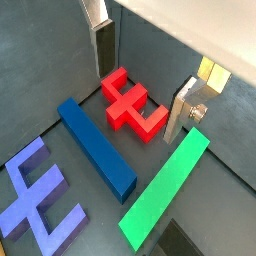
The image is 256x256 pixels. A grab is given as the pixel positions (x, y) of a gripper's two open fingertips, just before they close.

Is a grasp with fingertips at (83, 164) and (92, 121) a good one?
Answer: Yes

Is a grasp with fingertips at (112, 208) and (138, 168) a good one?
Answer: No

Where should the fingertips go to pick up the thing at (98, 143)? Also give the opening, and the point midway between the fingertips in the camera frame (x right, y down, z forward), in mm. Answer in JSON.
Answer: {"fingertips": [[84, 170], [102, 128]], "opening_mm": 79, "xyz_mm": [-64, 29, 319]}

